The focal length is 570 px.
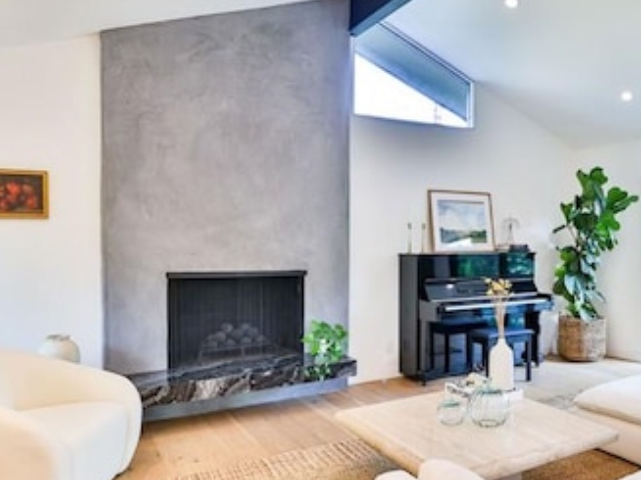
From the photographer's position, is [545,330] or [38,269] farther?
[545,330]

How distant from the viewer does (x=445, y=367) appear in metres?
5.28

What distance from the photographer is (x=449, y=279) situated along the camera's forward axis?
5.36 m

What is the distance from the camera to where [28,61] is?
4.47 metres

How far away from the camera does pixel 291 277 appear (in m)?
5.13

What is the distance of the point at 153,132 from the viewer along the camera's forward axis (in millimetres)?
4729

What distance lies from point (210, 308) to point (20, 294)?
129cm

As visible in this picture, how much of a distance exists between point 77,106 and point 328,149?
191cm

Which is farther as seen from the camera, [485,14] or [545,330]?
[545,330]

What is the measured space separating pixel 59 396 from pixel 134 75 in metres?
2.39

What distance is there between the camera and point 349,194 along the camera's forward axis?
5312 mm

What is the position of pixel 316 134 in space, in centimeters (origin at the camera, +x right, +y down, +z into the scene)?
(0, -94, 518)

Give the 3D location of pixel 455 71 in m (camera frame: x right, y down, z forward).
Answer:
(1.43, -1.76, 5.81)

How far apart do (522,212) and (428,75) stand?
6.02 feet

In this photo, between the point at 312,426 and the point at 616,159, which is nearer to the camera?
the point at 312,426

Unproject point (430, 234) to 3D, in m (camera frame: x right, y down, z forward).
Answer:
(1.12, -0.06, 5.60)

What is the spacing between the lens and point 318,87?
519 centimetres

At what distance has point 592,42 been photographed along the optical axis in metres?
4.38

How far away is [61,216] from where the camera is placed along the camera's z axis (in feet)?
15.0

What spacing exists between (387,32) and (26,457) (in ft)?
14.7

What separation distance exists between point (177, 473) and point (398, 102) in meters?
3.76
